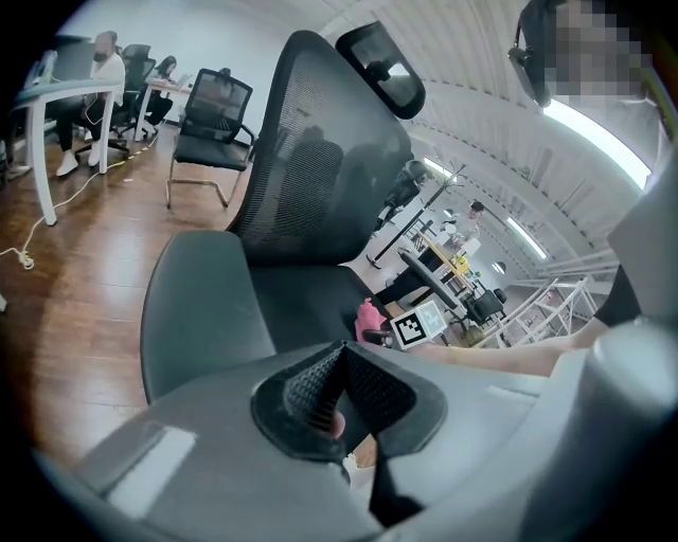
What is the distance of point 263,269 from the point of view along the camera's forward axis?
1.298 feet

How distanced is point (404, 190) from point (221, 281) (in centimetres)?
167.3

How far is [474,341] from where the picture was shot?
213.7 cm

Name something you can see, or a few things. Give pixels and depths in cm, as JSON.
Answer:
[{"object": "cloth", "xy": [369, 318], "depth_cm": 41.3}, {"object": "seat", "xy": [308, 308], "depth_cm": 39.1}]

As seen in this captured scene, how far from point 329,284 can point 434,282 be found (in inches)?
12.42

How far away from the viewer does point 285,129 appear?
8.86 inches

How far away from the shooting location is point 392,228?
12.215 ft

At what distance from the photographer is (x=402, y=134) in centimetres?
41.1

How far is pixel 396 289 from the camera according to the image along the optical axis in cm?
54.4

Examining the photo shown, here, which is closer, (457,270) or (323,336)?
(323,336)

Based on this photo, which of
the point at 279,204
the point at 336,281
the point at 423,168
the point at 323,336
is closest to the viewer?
the point at 279,204

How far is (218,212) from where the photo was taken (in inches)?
41.36

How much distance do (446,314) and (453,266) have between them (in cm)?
153.8

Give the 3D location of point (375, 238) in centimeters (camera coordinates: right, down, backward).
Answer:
(68.8, -59.3, -309.6)

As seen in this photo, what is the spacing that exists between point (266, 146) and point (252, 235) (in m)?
0.17

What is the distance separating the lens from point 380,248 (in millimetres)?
2843

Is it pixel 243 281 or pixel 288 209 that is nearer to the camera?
pixel 243 281

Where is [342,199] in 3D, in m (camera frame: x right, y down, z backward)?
(0.005, -0.182, -0.402)
